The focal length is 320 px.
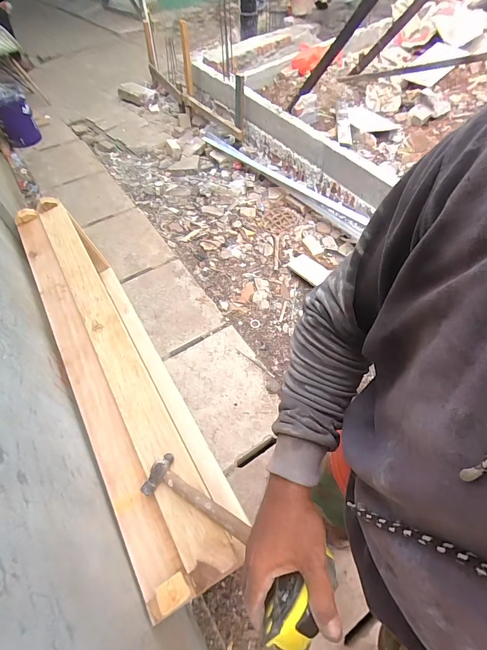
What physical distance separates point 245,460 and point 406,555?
111.2 cm

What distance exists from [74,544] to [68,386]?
0.540 metres

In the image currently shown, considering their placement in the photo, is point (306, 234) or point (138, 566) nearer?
point (138, 566)

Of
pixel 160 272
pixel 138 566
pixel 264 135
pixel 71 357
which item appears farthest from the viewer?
pixel 264 135

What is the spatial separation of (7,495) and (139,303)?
141.2 cm

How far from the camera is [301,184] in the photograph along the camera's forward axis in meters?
2.251

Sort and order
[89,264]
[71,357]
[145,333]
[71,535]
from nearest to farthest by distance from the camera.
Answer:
[71,535] < [71,357] < [89,264] < [145,333]

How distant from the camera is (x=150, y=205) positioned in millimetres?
2335

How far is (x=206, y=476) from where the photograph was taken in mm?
1206

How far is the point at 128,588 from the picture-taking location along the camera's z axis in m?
0.667

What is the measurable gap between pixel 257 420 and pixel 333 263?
1.043m

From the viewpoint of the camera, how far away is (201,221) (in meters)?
2.199

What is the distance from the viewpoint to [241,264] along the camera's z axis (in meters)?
1.952

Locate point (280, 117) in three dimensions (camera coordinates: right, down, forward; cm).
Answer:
(25.5, -144.2, 225.5)

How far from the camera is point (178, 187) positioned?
2455mm

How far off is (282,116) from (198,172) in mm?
741

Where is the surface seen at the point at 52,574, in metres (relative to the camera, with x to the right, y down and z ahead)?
(-0.262, 0.343, 0.446)

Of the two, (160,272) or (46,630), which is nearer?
(46,630)

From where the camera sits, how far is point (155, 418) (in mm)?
859

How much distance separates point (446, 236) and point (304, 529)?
321mm

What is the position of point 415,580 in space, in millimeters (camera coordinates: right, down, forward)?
(131, 194, 247)

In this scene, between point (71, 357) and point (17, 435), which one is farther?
point (71, 357)

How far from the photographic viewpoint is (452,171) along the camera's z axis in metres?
0.204
